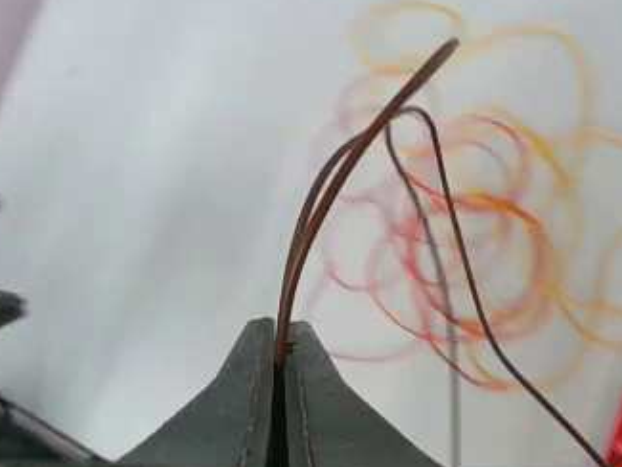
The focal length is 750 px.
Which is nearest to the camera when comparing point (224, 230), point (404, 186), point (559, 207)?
point (559, 207)

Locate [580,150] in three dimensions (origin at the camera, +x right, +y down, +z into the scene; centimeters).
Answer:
(17.3, -5.3, 48.8)

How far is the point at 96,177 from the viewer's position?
2.313ft

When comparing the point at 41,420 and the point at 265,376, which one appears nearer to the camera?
the point at 265,376

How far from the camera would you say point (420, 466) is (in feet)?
0.256

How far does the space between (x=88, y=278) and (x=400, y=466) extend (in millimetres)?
629

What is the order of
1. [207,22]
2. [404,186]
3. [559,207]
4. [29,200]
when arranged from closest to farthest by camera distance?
1. [559,207]
2. [404,186]
3. [207,22]
4. [29,200]

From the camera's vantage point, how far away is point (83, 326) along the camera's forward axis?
25.84 inches

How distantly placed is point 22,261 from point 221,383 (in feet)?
2.201

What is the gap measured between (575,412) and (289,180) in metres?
0.272

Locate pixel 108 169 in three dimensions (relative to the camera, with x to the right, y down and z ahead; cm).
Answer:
(-19.1, -6.0, 70.0)

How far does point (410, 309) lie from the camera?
51.2cm

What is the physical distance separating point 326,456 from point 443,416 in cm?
41.7

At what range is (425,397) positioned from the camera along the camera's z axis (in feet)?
1.603

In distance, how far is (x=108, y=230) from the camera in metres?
0.677

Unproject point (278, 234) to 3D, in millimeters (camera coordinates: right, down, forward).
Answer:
(-26, 1, 584)

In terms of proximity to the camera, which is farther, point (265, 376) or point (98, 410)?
point (98, 410)

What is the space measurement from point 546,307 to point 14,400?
0.477m

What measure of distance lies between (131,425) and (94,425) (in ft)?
0.131

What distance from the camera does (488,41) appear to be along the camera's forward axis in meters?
0.544

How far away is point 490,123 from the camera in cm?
52.4

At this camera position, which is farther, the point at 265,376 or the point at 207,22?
the point at 207,22

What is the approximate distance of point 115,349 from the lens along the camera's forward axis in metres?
0.630
